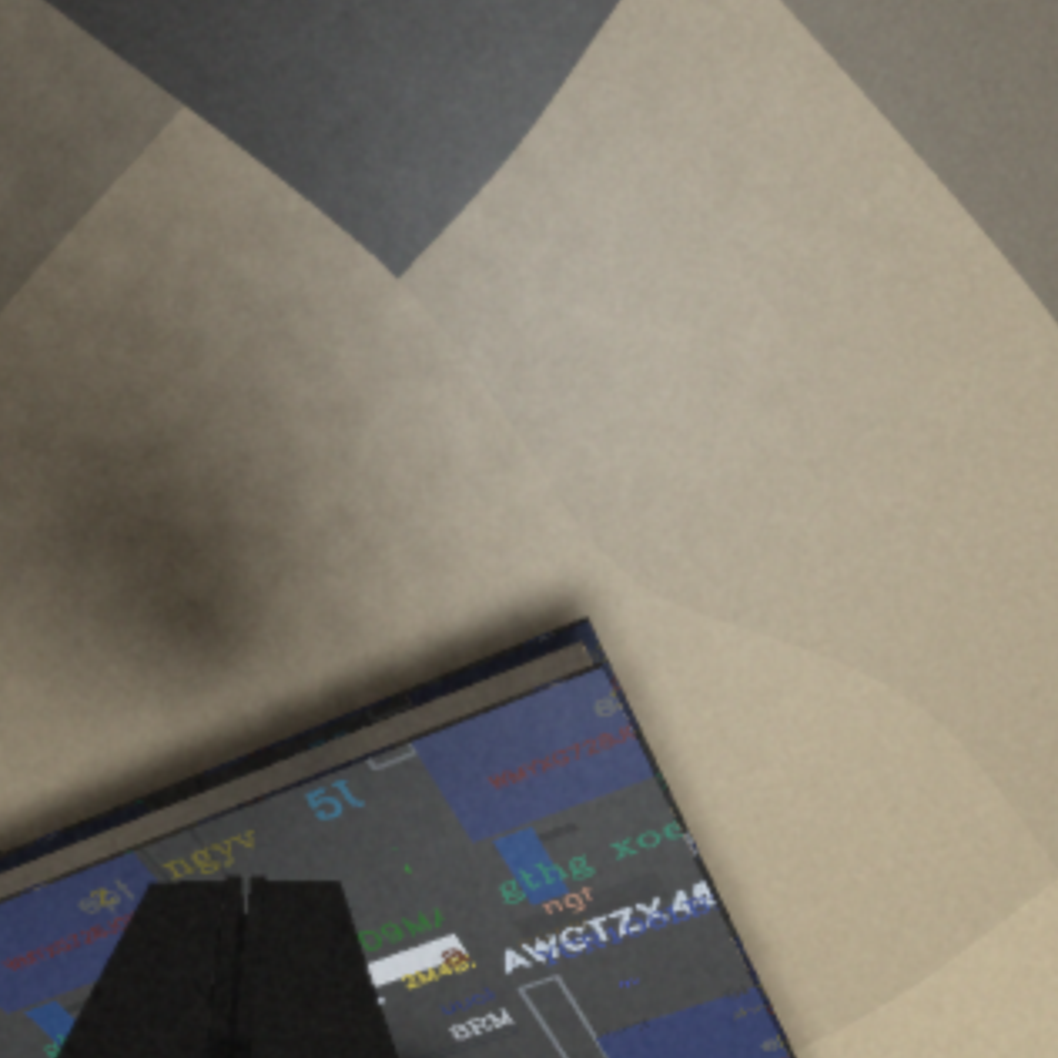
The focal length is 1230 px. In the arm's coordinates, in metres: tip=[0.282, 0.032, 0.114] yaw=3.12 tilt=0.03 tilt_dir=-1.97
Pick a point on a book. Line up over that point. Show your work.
Book: at (507, 1002)
Where the gripper would land: (267, 728)
Offset right in the picture ≈ 0.028 m
Offset up in the picture ≈ -0.036 m
Picture right, in the arm's axes = (cos(yaw), sin(yaw)) = (cos(3.12), sin(3.12)) = (-1.000, 0.022)
Picture up, in the arm's axes = (-sin(yaw), cos(yaw)) = (-0.022, -1.000)
Move = offset right × picture right + offset up × picture up = 0.028 × (-1.000, 0.022) + (-0.036) × (-0.022, -1.000) = (-0.027, 0.037) m
New position = tip + move = (0.282, 0.032) + (-0.027, 0.037) = (0.255, 0.069) m
Distance to move = √((-0.027)² + 0.037²) = 0.046 m
Lined up before moving (within 0.02 m)? 0.046 ≥ 0.02, so no
